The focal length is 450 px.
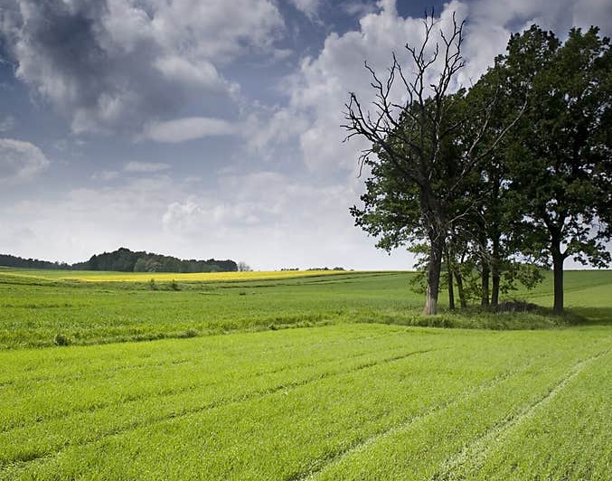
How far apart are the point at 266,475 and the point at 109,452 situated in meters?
2.14

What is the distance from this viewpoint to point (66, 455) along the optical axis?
5.57 m

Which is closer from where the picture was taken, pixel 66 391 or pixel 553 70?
pixel 66 391

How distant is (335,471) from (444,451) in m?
1.58

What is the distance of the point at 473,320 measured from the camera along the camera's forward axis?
22278 millimetres

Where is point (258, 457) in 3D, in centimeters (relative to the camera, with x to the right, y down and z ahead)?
(-58, 266, 542)

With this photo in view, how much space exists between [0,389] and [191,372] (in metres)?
3.54

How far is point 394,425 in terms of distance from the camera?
6.68 metres

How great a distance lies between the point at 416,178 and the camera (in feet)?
87.6

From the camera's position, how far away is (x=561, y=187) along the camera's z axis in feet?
83.3

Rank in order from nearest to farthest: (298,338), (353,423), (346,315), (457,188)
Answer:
(353,423) < (298,338) < (346,315) < (457,188)

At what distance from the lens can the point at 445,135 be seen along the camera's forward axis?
29.3 meters

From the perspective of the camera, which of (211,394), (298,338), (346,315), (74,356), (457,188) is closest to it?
(211,394)

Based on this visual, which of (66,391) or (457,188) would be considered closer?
(66,391)

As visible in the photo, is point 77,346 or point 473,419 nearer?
point 473,419

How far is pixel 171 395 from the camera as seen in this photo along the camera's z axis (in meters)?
8.46

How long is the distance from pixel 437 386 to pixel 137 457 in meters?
6.05

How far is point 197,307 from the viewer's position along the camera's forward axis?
2872 centimetres

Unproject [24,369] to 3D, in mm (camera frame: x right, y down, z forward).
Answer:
(-6511, 3019, 10827)

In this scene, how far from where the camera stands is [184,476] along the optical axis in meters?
4.89

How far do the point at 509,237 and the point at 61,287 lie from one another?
40575mm

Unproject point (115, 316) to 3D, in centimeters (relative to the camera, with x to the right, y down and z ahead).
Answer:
(-927, 378, 2252)

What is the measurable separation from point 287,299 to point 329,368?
2756 centimetres
